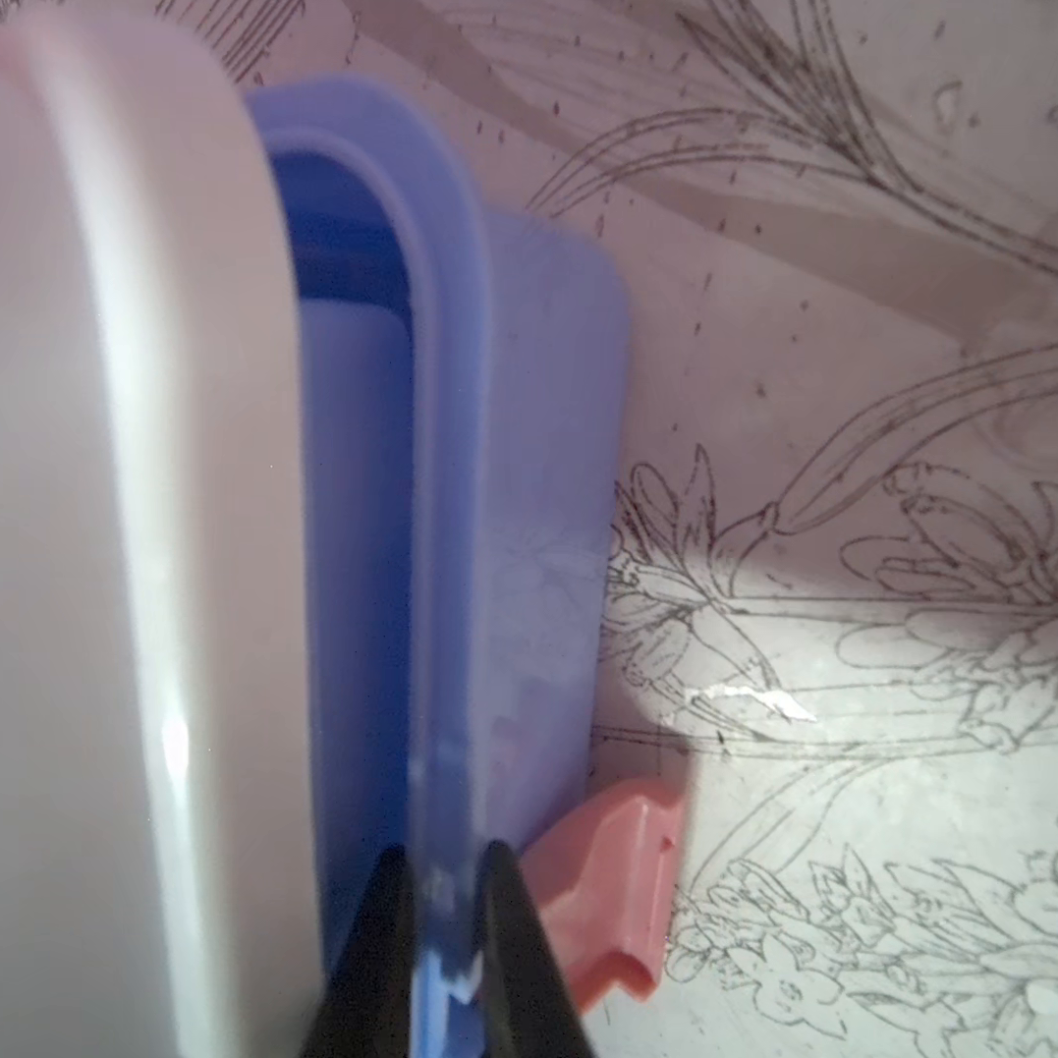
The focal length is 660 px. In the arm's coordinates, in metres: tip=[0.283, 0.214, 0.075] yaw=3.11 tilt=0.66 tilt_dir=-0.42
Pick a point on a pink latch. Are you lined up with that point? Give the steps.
Pink latch: pixel (611, 866)
Spot straight below the gripper: (446, 885)
Gap right in the image ≈ 0.009 m
Gap up in the image ≈ -0.021 m (as if seen from straight overhead; perspective puts the point's pixel above the landing spot)
Image right, in the arm's axes = (cos(yaw), sin(yaw)) = (cos(3.11), sin(3.11)) = (-1.000, 0.032)
Image up, in the arm's axes = (-sin(yaw), cos(yaw)) = (-0.032, -1.000)
Move = gap right × image right + gap up × image up = 0.009 × (-1.000, 0.032) + (-0.021) × (-0.032, -1.000) = (-0.008, 0.021) m
Goal = tip + move = (0.283, 0.214) + (-0.008, 0.021) = (0.275, 0.235) m
Distance to move = √((-0.008)² + 0.021²) = 0.022 m
Lined up (within 0.02 m)? 0.022 ≥ 0.02, so no
